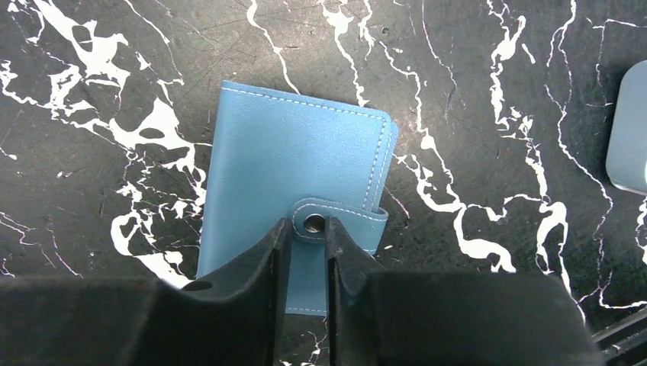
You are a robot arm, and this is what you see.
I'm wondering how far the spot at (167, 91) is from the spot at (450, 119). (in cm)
13.0
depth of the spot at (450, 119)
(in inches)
6.3
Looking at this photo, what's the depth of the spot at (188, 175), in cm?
14.9
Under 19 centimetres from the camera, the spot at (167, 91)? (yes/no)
yes
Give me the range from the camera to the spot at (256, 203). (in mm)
145
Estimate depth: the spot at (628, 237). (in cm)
19.9
